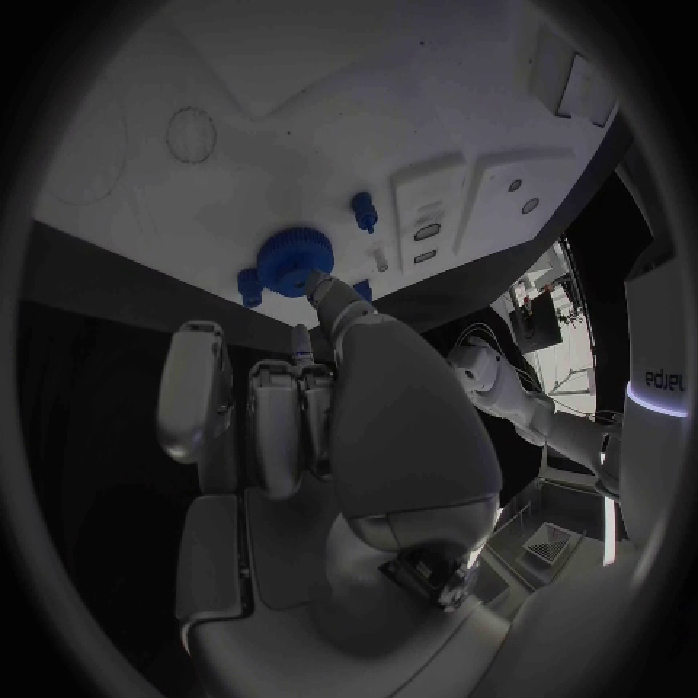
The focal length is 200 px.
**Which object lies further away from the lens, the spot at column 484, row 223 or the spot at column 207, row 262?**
the spot at column 484, row 223

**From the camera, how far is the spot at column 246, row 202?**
approx. 9.1 centimeters

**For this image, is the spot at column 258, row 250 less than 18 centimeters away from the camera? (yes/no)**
yes

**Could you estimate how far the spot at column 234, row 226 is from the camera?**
approx. 10.1 centimeters

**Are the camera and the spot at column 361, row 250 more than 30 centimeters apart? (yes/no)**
no

